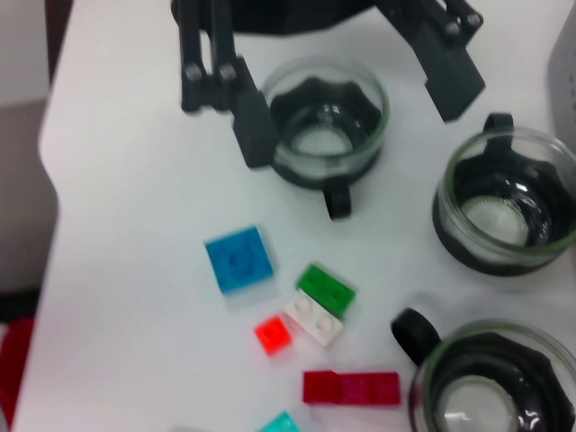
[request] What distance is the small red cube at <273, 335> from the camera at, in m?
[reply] 0.287
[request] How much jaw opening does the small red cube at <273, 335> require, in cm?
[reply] 1.5
